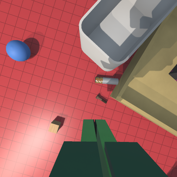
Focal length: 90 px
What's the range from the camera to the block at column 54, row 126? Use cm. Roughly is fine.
20 cm or so.
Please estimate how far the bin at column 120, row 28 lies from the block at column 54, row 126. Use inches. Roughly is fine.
Estimated: 10 in.
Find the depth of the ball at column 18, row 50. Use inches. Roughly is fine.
I'd say 7 in.
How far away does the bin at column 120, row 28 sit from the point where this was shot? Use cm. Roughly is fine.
Roughly 21 cm.
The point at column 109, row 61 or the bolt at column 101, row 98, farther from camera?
The bolt at column 101, row 98 is further away.
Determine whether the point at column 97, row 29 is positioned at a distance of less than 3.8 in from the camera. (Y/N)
N.
